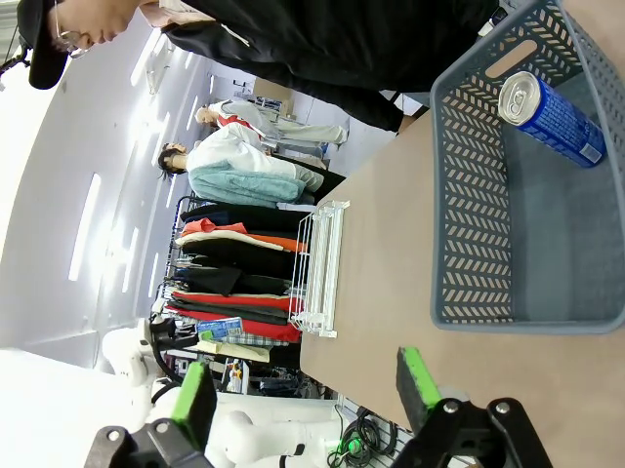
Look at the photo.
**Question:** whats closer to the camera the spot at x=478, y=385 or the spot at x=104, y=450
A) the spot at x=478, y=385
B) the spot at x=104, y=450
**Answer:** B)

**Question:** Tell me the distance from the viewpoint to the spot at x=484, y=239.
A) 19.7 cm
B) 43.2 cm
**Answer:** B)

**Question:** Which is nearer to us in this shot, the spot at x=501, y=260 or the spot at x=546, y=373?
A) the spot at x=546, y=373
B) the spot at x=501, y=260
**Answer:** A)

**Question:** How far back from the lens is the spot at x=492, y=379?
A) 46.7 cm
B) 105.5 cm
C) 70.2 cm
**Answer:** A)

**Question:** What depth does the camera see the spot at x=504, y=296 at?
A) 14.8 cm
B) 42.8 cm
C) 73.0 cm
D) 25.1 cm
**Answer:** B)

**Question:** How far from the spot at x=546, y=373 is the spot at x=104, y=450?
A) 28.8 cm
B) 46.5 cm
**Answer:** B)

